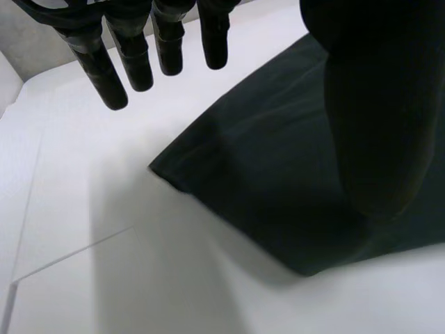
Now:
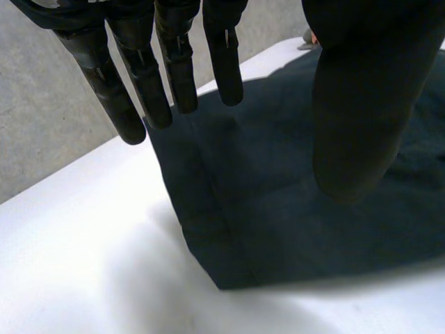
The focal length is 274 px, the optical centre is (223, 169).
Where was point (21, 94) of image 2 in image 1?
out of view
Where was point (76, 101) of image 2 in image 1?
out of view
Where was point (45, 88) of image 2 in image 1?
out of view
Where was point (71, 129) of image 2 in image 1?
out of view
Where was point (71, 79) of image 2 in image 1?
out of view
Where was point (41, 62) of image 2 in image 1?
out of view
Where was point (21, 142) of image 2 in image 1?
out of view
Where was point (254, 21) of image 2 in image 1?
out of view
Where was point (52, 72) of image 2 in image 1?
out of view
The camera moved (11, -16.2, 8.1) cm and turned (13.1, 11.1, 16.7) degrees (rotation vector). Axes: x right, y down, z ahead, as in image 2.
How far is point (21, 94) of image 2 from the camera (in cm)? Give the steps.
Same point in image 1: out of view, so can't triangulate
Depth by eye ≈ 52.4 cm
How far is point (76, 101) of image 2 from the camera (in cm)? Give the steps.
Same point in image 1: out of view, so can't triangulate
Depth by eye ≈ 58.8 cm
